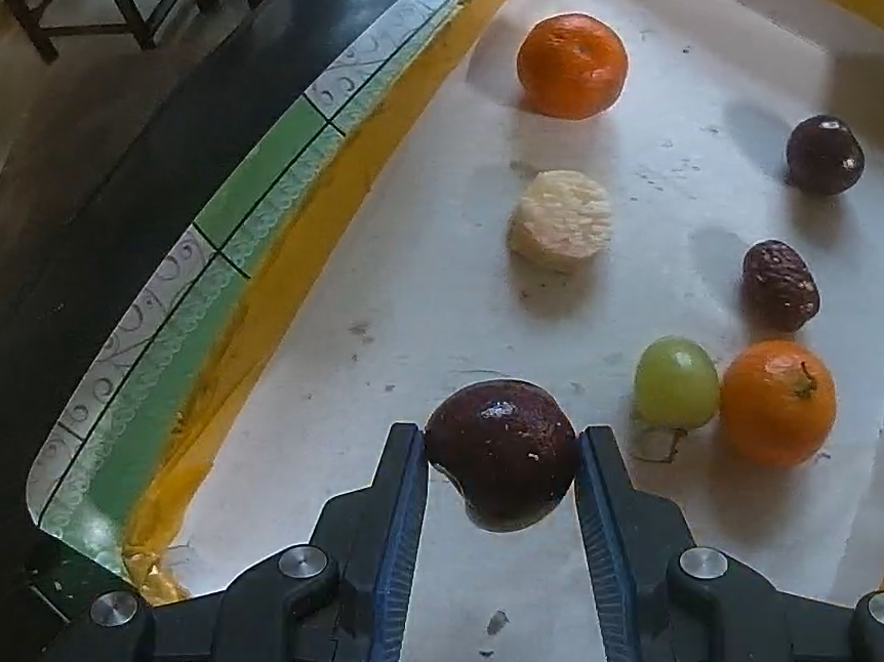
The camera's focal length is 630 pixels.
(1) Would a student be correct in claiming the camera is closer to the pale round slice at (565, 216) than to the dark round fruit at (496, 439)?
Solution: no
(2) To reach the dark purple fruit at (775, 286) starting at the dark round fruit at (496, 439), which would be the wrong way to move in the image, left or right?
Solution: left
(3) If the photo is flipped horizontally, on which side of the pale round slice at (565, 216) would the dark purple fruit at (775, 286) appear: left or right?
Solution: left
(4) In a depth visualization where nearer surfaces are drawn brighter, which would appear brighter, the dark purple fruit at (775, 286) or the dark round fruit at (496, 439)?
Solution: the dark round fruit
